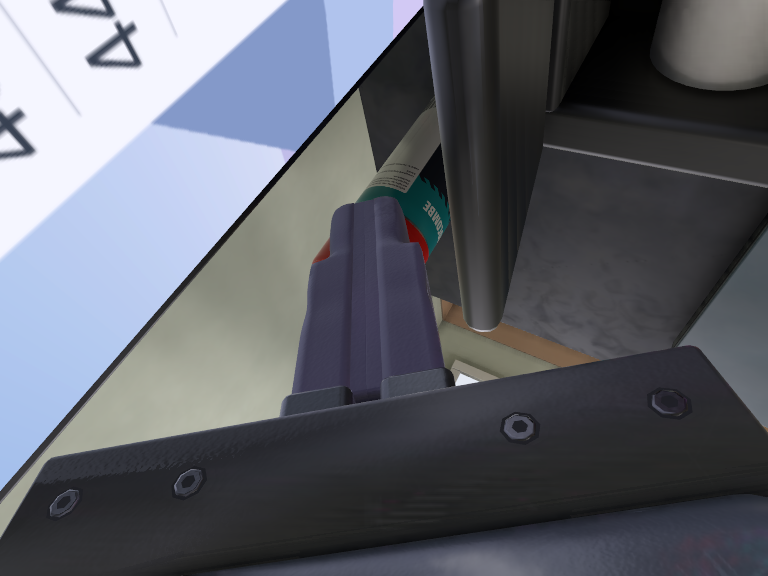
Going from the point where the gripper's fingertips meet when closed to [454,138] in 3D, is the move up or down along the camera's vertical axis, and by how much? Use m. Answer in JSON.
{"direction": "up", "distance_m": 0.023}

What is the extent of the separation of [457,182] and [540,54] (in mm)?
78

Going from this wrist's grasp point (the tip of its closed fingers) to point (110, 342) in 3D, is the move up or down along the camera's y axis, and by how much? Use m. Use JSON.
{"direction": "down", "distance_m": 0.030}

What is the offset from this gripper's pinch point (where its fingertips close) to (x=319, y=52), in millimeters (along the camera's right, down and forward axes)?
(-19, -65, 14)

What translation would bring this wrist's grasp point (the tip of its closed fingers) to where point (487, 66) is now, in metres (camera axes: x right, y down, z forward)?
(0.026, -0.033, -0.046)

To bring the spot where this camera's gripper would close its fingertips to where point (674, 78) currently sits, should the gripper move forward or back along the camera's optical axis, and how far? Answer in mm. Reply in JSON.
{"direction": "forward", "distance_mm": 72}

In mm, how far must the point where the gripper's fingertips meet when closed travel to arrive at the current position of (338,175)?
924

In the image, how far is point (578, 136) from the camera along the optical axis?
0.799 feet

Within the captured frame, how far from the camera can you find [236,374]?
3.176ft

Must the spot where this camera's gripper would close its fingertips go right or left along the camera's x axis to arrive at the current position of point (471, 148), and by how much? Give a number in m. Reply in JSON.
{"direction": "right", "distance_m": 0.025}

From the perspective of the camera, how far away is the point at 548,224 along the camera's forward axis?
0.47 meters

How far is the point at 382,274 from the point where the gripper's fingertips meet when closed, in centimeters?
4.5

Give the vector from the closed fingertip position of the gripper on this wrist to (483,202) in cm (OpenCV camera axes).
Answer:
(3.1, -0.9, -1.3)

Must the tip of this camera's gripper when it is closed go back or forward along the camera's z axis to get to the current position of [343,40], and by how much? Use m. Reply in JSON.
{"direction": "forward", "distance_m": 0.024}

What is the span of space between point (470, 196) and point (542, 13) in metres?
0.08

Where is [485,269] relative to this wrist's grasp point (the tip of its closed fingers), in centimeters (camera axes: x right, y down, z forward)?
(3.7, 0.9, 1.2)

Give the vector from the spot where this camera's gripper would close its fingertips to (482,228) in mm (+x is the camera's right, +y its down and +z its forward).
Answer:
(33, -3, -4)

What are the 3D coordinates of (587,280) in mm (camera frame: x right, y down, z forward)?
(210, -8, 506)

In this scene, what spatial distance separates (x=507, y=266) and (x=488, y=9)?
0.10m

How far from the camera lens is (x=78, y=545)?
0.198 feet
